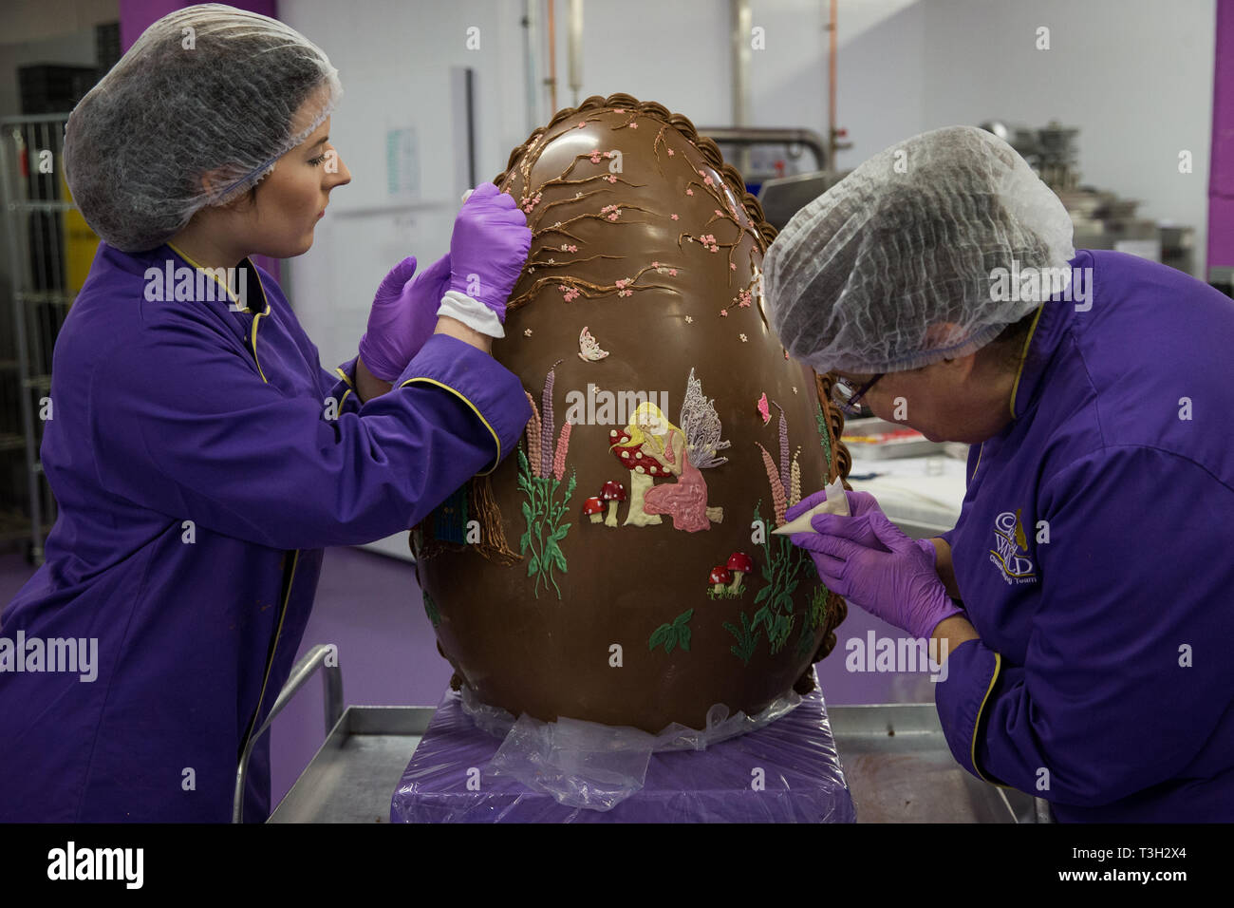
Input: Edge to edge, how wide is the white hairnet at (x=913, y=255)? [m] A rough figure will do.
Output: Probably around 0.2 m.
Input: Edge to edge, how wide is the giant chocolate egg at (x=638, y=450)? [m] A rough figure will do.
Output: Something like 0.4 m.
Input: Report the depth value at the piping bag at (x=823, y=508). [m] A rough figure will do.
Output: 1.6 m.
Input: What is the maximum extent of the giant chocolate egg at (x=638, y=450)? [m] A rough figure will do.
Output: Best guess, 0.6 m.
